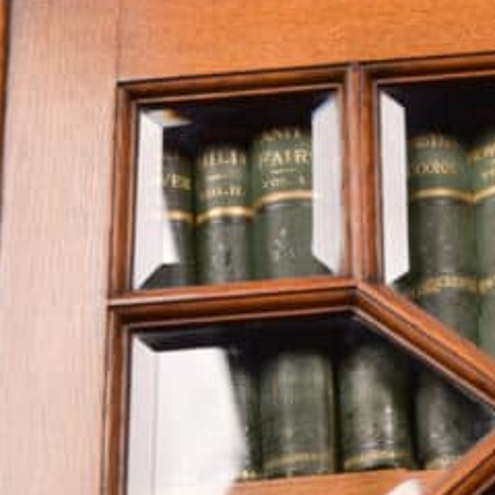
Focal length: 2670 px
Along the camera's viewing axis, the glass pane @ (238, 190) is 1.37 m out.
The estimated depth of the point at (405, 246) from the camera is 1.35 m.
The point at (293, 394) sits 1.33 m from the camera.
The glass pane @ (238, 190) and the point at (293, 394) sit about 0.12 m from each other.
